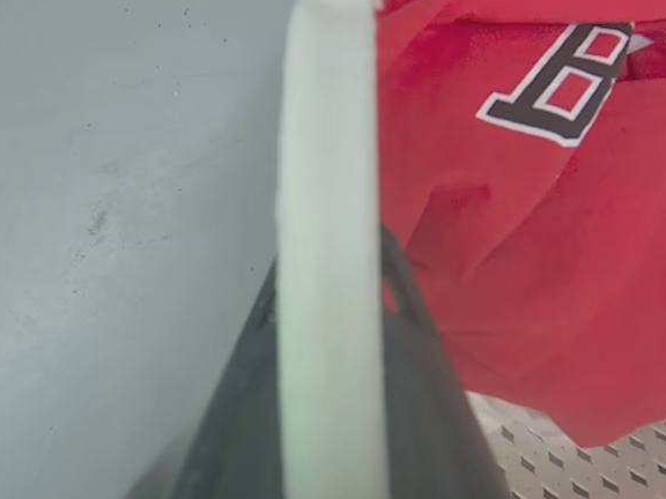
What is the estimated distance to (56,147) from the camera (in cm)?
21.7

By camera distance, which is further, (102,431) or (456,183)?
(102,431)

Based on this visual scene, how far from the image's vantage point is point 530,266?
18.0cm

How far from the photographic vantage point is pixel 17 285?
223 mm

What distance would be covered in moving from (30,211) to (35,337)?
1.96 inches

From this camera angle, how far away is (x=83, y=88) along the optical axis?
8.48 inches

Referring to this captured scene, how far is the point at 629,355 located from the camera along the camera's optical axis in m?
0.203

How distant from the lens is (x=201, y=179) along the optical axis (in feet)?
0.756

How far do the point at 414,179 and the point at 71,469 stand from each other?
0.614 ft

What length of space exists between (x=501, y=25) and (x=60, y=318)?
19.6 centimetres

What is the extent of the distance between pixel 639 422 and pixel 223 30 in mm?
223

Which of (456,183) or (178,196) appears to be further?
(178,196)

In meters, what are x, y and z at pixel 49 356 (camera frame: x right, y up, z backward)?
(-0.112, -0.042, -0.230)

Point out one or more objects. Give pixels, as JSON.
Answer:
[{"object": "white loop handle", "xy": [328, 95]}]

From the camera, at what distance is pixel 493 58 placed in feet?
0.565

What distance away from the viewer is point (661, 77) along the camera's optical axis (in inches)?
7.60

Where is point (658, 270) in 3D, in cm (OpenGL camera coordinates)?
(11.4, -0.8, -19.5)
